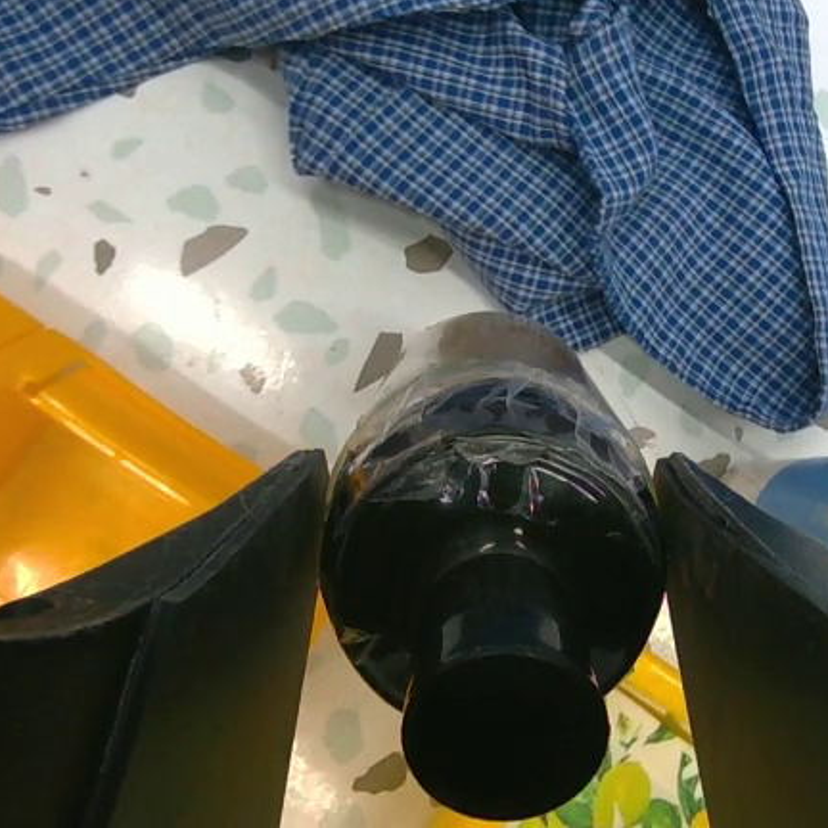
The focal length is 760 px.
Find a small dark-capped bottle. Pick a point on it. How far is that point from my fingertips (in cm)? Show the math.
Where the fingertips would meet: at (491, 470), depth ≈ 14.9 cm
Small dark-capped bottle: at (493, 574), depth ≈ 10.6 cm
Ahead = object depth − fingertip depth = 10.6 − 14.9 = -4.3 cm
Right of the fingertips ≈ 0.1 cm
Down from the fingertips ≈ 0.9 cm
Straight-line distance = √(ahead² + right² + down²) = √((-4.3)² + 0.1² + 0.9²) = 4.4 cm
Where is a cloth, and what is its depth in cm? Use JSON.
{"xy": [574, 85], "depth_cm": 24.3}
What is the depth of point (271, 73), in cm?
28.7
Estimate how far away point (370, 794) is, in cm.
26.1
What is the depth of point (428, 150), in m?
0.253
